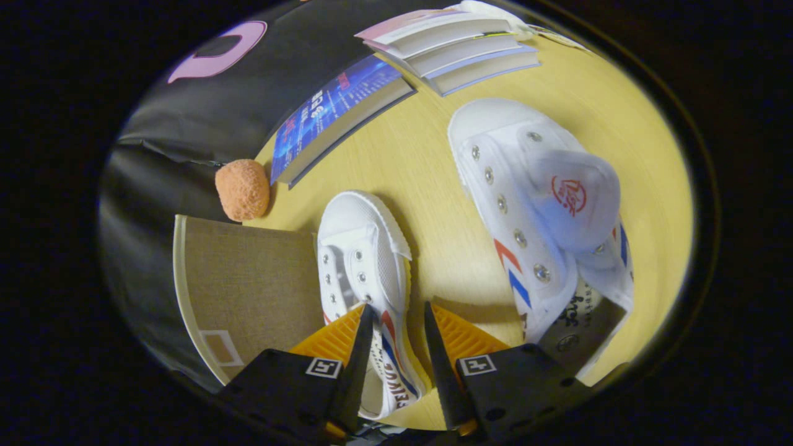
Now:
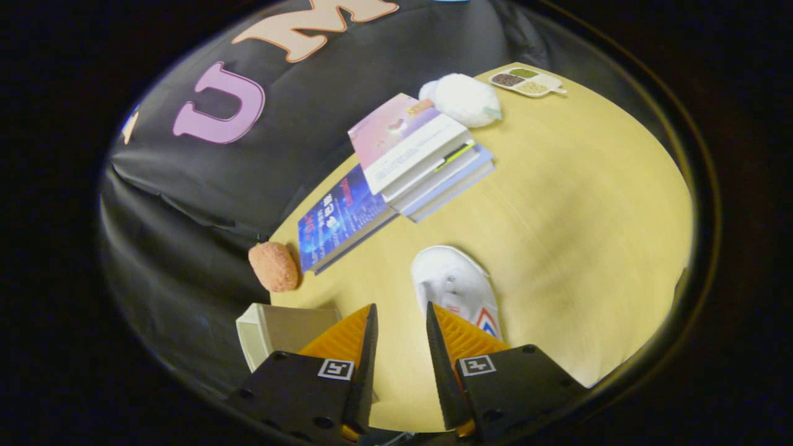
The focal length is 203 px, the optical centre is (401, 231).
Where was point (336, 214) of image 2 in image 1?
[326, 101]
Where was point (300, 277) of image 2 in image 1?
[271, 197]
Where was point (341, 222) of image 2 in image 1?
[331, 106]
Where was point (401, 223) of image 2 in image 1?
[420, 97]
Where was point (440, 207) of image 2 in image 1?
[476, 83]
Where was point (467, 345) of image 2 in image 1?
on the gripper
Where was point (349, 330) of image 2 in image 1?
on the gripper
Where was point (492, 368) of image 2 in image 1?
on the gripper
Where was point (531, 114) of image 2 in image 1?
out of view
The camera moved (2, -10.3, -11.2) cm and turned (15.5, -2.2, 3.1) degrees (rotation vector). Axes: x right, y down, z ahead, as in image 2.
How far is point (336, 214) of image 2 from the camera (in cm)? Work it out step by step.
Same point in image 1: (326, 101)
Lens distortion: too large to triangulate
Estimated depth ≈ 39.1 cm
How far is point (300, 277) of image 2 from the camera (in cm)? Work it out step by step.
Same point in image 1: (271, 197)
Lens distortion: too large to triangulate
Estimated depth ≈ 47.0 cm
